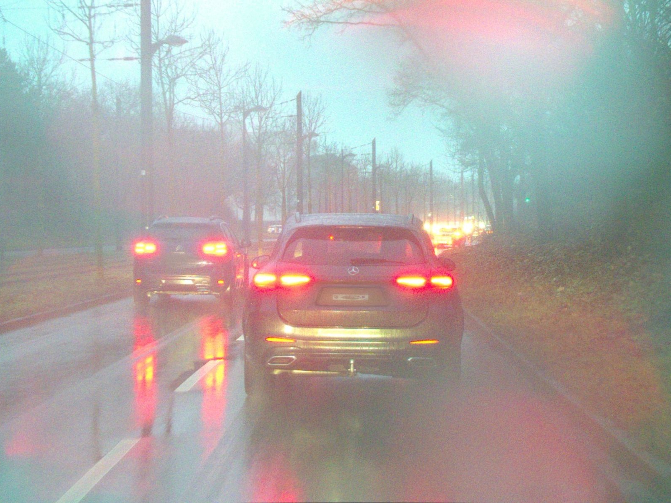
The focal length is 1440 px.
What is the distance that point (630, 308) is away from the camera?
18486 millimetres

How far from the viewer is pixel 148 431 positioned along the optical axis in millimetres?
11097

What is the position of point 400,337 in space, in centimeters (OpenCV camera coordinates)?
(51, 67, 1126)

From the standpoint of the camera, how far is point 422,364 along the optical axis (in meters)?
11.2

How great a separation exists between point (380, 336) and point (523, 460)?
1463 mm

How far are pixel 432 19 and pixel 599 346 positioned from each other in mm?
22038

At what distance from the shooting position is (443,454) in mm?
11101

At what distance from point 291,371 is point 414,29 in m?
26.8

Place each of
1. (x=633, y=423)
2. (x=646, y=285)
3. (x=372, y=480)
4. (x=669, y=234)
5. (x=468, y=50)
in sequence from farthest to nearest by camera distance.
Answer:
(x=468, y=50)
(x=669, y=234)
(x=646, y=285)
(x=372, y=480)
(x=633, y=423)

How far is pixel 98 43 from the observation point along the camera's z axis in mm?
32445

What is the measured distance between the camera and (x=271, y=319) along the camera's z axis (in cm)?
1123

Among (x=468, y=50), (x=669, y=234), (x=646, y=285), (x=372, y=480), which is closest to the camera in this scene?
(x=372, y=480)

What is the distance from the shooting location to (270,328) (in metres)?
11.2

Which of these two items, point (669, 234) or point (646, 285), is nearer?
point (646, 285)

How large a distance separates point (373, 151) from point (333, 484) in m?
2.60

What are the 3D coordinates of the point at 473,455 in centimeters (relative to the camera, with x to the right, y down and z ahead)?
(106, 156, 1107)

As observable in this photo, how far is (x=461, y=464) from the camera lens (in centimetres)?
1116

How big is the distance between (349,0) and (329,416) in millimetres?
23651

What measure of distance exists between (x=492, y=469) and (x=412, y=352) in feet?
3.61

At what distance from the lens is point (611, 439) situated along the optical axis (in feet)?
30.6

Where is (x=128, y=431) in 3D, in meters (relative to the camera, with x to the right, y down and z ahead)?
(-1.60, 1.39, 11.11)

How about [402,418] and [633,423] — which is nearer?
[633,423]

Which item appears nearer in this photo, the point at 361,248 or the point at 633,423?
the point at 633,423
